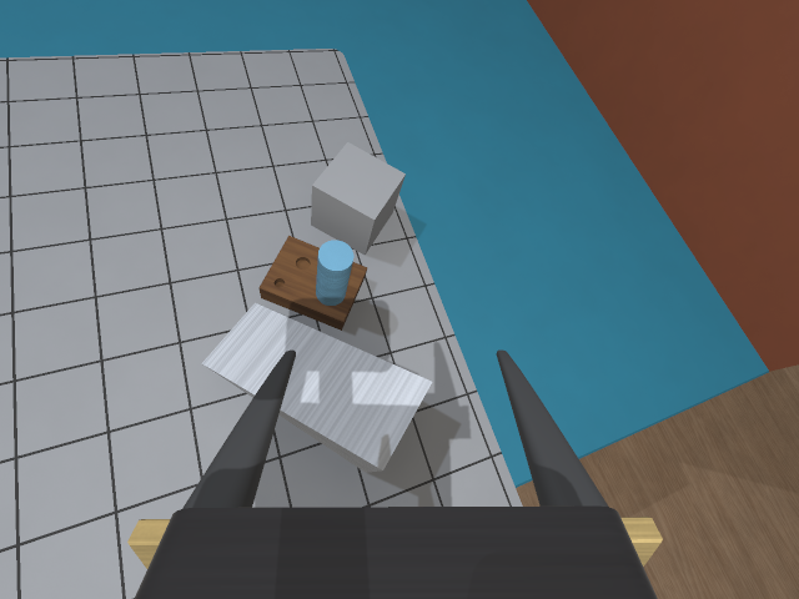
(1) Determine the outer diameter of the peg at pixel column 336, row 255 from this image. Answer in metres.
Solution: approx. 0.024 m
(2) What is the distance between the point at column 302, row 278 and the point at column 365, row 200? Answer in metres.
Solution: approx. 0.082 m
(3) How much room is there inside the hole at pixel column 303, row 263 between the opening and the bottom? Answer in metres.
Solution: approx. 0.005 m
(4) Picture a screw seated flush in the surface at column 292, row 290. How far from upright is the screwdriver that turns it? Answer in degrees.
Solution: approx. 0 degrees
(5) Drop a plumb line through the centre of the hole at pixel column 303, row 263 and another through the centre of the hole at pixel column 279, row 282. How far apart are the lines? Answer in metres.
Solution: approx. 0.026 m
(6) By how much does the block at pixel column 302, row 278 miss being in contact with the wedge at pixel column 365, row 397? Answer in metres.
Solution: approx. 0.006 m
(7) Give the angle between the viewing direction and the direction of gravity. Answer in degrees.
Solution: approx. 27 degrees
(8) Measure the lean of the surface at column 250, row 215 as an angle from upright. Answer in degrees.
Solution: approx. 90 degrees
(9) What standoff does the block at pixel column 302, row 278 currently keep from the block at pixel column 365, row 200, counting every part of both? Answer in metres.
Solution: approx. 0.022 m
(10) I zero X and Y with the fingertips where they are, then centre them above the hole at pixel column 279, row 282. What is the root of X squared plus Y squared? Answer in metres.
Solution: approx. 0.117 m
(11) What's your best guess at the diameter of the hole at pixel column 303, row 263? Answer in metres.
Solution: approx. 0.012 m
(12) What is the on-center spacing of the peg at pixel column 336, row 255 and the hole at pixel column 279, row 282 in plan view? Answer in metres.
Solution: approx. 0.041 m
